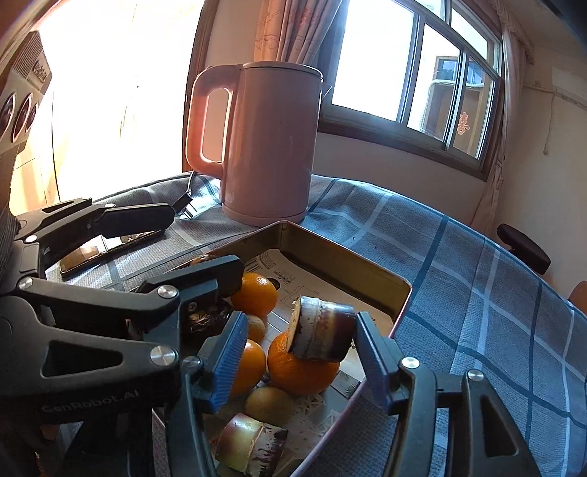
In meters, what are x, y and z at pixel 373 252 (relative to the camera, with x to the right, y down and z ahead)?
(0.105, 0.018, 0.297)

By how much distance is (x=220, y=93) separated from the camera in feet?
2.629

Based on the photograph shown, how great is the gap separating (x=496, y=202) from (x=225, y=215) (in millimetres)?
2357

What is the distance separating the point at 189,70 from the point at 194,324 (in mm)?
1008

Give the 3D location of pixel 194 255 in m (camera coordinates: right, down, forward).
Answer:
(-0.104, 0.017, 0.231)

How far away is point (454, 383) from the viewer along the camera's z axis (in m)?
0.060

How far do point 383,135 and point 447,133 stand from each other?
710 millimetres

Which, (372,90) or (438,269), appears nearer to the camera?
(438,269)

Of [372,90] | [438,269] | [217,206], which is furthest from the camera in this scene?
[372,90]

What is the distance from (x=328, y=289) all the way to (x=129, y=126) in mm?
1105

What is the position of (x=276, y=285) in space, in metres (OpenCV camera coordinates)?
(-0.016, 0.045, 0.221)

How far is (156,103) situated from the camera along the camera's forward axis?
767 mm

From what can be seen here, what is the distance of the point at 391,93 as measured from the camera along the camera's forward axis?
109.8cm

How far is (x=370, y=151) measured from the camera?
3.795ft

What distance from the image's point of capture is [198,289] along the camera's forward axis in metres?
0.096

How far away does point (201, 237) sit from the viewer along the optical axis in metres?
0.275

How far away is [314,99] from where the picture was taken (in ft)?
0.900

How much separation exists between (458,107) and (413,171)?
2.315ft

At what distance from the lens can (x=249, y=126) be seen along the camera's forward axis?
0.901ft

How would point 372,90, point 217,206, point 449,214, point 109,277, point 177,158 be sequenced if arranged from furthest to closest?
point 449,214 > point 372,90 > point 177,158 > point 217,206 > point 109,277

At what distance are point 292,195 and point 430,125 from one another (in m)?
1.556

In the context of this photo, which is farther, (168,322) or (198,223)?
(198,223)

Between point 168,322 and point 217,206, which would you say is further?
point 217,206
